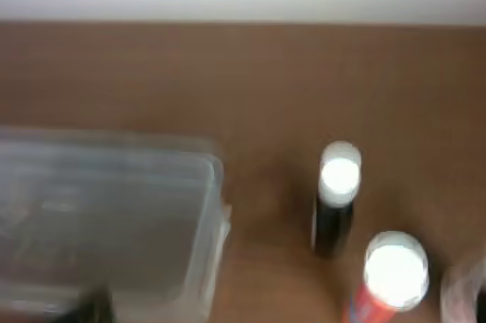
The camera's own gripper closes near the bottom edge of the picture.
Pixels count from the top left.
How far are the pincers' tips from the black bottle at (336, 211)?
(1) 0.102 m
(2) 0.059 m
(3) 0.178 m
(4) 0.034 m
3

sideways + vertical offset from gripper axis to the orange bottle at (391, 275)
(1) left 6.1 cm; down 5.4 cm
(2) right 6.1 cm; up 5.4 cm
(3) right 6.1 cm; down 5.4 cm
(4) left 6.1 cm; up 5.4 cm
3

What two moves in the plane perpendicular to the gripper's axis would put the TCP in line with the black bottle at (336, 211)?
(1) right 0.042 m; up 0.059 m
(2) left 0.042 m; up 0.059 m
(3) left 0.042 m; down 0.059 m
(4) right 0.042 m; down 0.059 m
4

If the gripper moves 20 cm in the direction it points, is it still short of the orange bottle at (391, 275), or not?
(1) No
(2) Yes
1

